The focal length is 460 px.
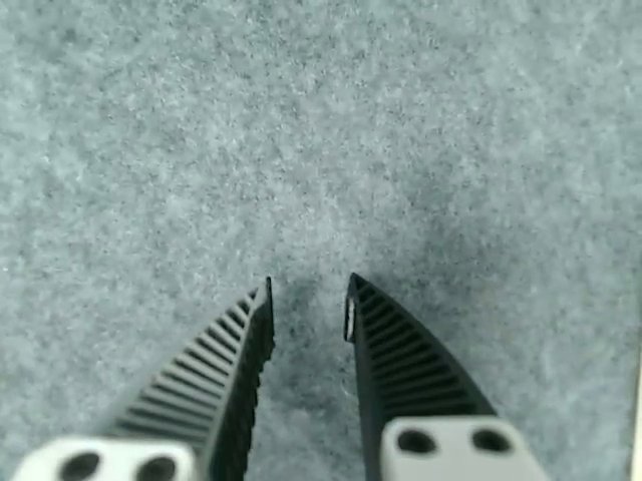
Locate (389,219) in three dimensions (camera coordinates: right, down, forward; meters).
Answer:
(0.025, -0.005, 0.147)

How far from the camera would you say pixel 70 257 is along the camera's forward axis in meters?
0.132

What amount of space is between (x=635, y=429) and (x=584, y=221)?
7.9 centimetres

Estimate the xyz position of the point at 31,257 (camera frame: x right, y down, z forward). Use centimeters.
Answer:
(-8.0, 0.6, 13.0)

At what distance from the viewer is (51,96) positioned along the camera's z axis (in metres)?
0.129

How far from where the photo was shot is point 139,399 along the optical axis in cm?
8.7

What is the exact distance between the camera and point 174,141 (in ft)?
0.439

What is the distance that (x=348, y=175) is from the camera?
5.64 inches

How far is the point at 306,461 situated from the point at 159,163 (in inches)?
4.08

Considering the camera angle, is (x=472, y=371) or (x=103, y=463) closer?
(x=103, y=463)

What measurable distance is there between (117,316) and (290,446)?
0.221 feet

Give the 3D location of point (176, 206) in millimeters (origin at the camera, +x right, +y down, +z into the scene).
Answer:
(-40, -9, 135)

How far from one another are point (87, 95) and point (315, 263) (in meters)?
0.082

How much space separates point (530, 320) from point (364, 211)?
70 mm

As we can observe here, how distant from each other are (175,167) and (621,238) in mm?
152

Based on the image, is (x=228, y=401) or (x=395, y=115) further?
(x=395, y=115)

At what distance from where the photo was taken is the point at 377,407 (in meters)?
0.086

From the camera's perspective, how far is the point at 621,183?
159 mm

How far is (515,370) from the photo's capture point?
15.8 centimetres

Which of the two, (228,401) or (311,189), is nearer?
(228,401)

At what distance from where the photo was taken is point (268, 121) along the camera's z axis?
13.8 cm
